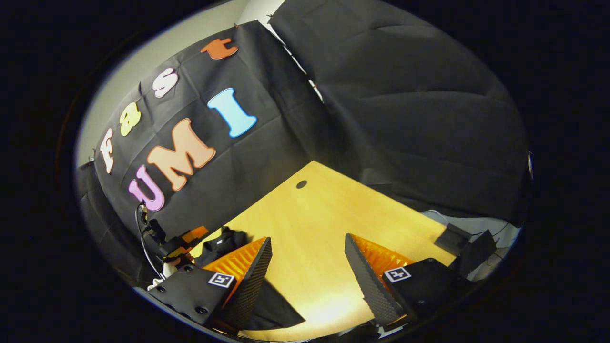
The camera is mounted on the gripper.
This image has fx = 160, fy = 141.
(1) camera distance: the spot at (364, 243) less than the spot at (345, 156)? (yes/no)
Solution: yes
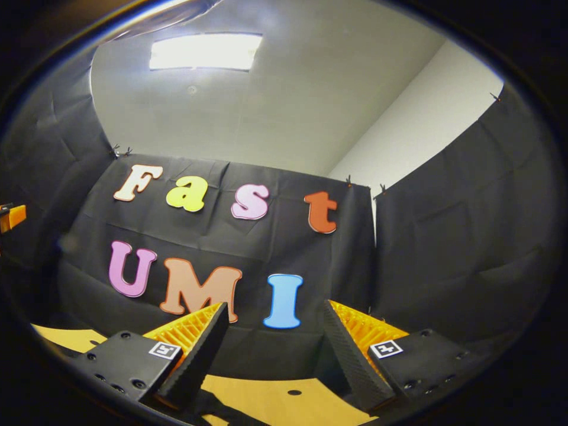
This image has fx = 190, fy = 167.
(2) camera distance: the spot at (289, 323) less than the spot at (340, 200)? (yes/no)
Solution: yes
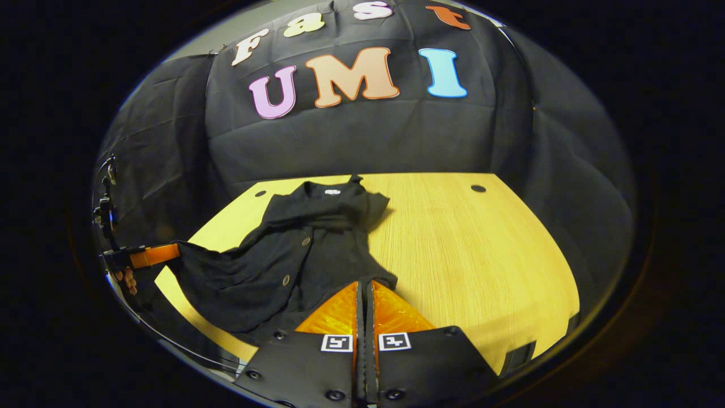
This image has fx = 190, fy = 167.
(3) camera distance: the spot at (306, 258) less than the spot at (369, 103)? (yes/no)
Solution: yes
